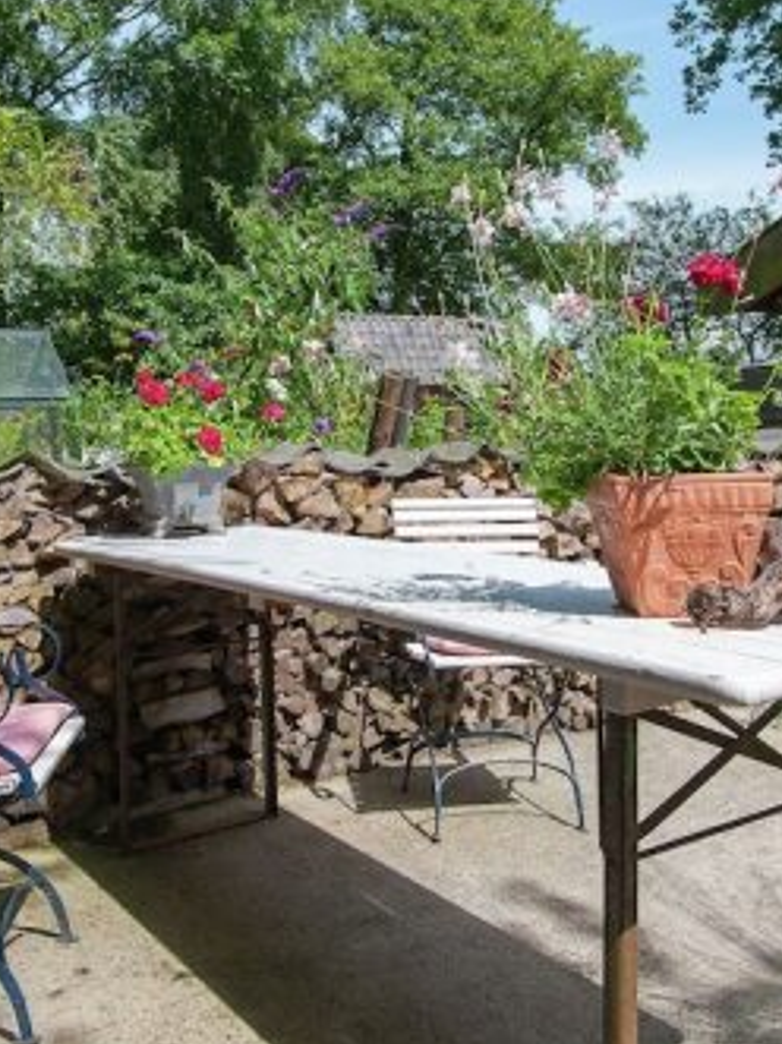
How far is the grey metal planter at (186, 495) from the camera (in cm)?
331.6
